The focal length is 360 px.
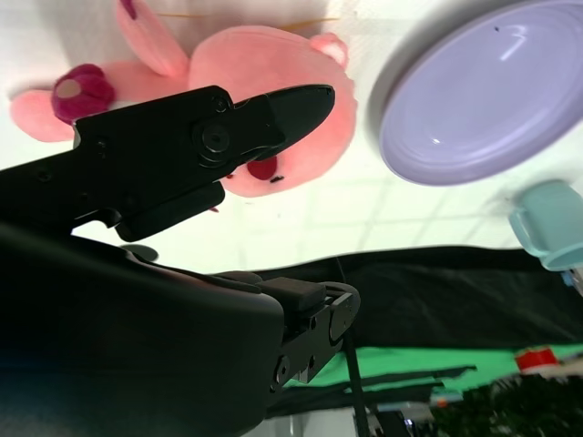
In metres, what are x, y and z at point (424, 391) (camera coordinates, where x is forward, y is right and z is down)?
(1.136, 0.414, 0.542)

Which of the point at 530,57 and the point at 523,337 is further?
the point at 523,337

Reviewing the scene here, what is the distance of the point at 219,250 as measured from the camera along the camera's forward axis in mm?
505

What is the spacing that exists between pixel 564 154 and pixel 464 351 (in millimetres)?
562

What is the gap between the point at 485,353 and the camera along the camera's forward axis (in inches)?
33.73

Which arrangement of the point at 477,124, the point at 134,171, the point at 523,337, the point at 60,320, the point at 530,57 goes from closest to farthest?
1. the point at 60,320
2. the point at 134,171
3. the point at 530,57
4. the point at 477,124
5. the point at 523,337

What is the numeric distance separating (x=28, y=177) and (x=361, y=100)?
11.56 inches

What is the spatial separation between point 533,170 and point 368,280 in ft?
1.493

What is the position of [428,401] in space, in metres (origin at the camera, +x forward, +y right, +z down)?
(1.206, 0.456, 0.610)

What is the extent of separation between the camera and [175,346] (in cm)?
6.5

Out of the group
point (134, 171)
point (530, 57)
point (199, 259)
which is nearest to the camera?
point (134, 171)

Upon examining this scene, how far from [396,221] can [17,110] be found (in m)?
0.430

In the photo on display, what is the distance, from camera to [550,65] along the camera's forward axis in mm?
301

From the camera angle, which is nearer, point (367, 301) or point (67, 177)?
point (67, 177)

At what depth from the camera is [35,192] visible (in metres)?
0.063

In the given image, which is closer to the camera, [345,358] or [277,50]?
[277,50]

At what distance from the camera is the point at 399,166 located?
0.371 meters

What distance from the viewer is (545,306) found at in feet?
3.077

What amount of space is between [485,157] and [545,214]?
0.131 meters

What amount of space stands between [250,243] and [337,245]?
13.0cm

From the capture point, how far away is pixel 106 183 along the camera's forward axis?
0.235 ft

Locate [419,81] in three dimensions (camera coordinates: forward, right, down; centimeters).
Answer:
(29.6, 10.4, -11.6)

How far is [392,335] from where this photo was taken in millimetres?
791
